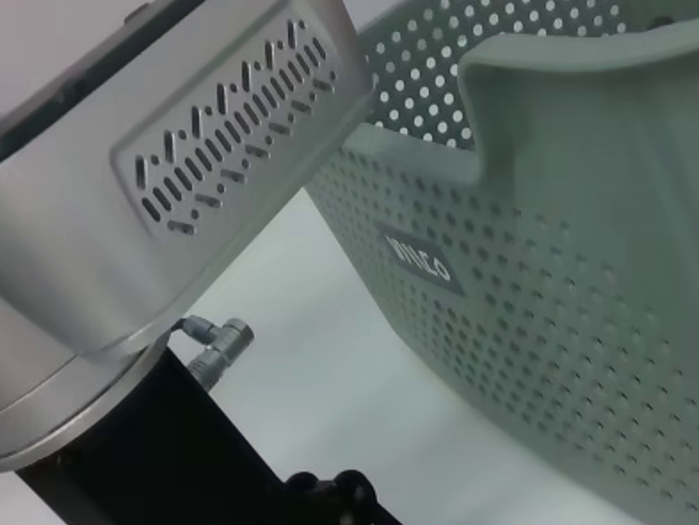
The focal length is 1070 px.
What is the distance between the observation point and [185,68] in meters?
0.235

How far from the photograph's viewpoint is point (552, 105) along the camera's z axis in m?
0.224

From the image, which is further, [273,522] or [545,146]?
[273,522]

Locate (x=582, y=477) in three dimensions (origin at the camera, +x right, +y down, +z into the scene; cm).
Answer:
(8.2, 7.6, 37.2)

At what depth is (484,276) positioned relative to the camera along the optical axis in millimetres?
325

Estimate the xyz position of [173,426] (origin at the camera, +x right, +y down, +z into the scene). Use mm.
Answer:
(-42, 39, 259)

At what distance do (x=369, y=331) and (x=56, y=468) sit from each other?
0.322 metres

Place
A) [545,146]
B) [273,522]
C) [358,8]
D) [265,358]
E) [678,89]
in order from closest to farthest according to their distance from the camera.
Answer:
[678,89]
[545,146]
[273,522]
[265,358]
[358,8]

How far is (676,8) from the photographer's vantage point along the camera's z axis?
21.88 inches

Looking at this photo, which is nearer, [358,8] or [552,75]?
[552,75]

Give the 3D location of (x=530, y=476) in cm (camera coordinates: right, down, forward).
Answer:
(7.1, 8.3, 41.3)

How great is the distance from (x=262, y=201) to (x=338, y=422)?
0.896ft

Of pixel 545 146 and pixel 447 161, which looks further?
pixel 447 161

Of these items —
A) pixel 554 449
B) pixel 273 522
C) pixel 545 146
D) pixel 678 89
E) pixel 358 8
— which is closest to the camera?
pixel 678 89

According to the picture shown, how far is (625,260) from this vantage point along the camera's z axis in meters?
0.246

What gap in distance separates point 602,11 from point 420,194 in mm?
277

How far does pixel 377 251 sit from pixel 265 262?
0.896 feet

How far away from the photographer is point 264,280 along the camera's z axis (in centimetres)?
66.9

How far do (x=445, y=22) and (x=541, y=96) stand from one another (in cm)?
32.5

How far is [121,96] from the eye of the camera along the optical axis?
0.224 m

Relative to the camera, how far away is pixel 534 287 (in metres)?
0.297

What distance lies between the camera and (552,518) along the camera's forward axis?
38.9 cm

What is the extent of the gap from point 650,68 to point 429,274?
0.612ft
